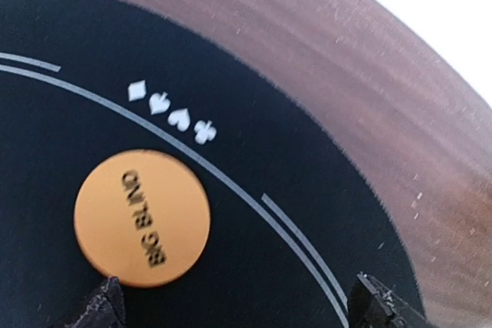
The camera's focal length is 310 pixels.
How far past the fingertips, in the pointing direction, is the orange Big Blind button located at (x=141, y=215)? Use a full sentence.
Ignoring sideways offset, the orange Big Blind button located at (x=141, y=215) is ahead of the fingertips along the gripper's pointing direction by 2.0 cm.
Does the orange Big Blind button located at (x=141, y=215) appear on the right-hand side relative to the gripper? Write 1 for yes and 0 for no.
0
